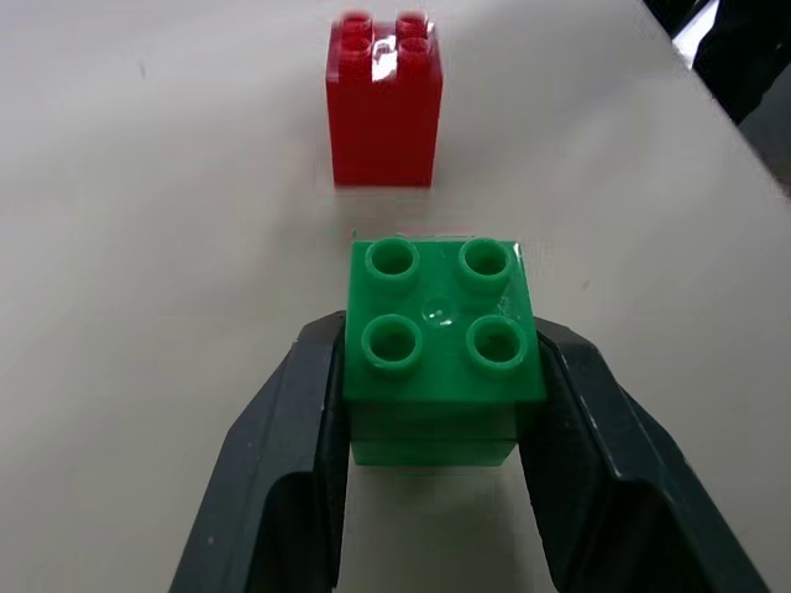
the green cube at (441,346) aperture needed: 31 mm
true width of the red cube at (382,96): 33 mm
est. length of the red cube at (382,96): 53 mm
